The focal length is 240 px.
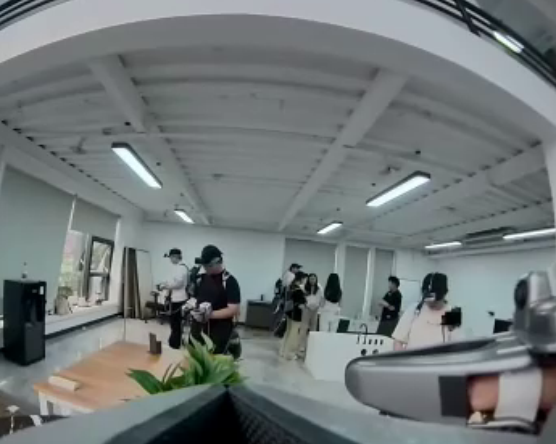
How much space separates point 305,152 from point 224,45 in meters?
1.622

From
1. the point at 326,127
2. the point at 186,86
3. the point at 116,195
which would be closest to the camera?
the point at 186,86

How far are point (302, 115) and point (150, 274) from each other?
395.5cm

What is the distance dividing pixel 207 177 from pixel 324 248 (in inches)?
103.48

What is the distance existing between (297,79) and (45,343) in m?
4.606

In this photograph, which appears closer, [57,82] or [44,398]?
[44,398]

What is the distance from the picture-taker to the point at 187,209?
4.634m

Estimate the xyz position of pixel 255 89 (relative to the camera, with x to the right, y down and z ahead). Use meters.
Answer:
(-0.150, -1.084, 1.918)

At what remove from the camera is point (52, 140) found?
235.3cm

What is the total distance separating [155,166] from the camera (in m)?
3.331

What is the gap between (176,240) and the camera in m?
4.572

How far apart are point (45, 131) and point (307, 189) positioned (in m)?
3.593

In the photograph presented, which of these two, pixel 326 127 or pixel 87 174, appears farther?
pixel 87 174

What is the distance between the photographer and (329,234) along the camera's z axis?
16.136 feet

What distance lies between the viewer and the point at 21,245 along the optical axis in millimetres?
2237

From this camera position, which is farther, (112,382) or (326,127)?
(326,127)

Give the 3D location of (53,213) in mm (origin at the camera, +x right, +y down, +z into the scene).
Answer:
(-3559, -312, 2957)

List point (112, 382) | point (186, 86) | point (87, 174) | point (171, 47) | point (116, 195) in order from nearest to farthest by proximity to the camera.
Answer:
point (112, 382), point (171, 47), point (186, 86), point (87, 174), point (116, 195)

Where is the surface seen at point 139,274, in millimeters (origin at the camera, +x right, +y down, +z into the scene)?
(-2683, 962, 4144)

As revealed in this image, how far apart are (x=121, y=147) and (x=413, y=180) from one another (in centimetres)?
309.2

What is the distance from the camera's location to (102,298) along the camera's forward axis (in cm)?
402.9

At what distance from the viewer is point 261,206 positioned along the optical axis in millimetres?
4678

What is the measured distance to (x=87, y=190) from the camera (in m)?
3.644
